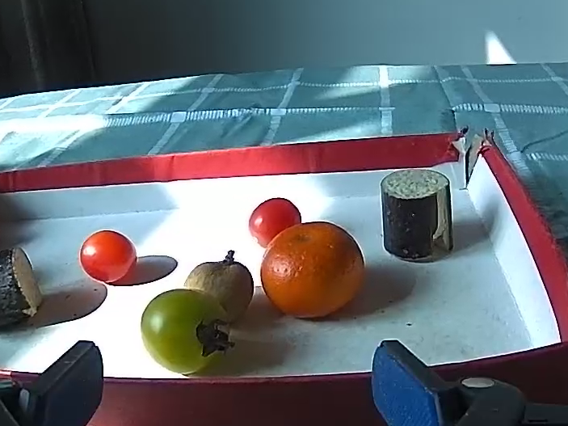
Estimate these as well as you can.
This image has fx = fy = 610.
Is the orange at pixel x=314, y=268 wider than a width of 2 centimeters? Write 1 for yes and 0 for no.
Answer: 1
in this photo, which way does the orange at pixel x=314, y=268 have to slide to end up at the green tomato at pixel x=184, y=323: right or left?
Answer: left
